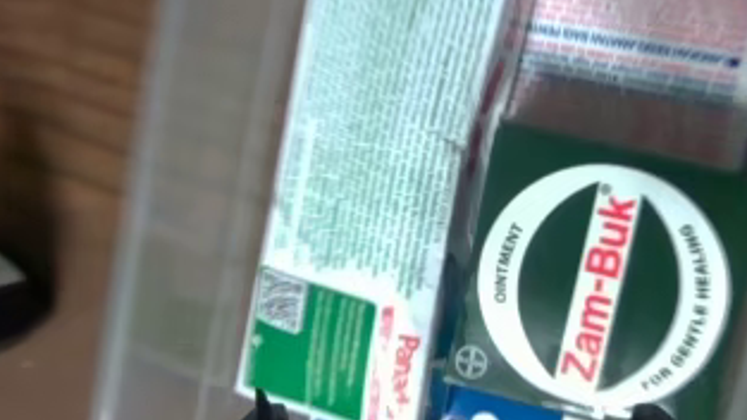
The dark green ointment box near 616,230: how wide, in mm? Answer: 61 millimeters
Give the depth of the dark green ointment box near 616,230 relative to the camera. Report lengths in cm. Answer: 17.4 centimeters
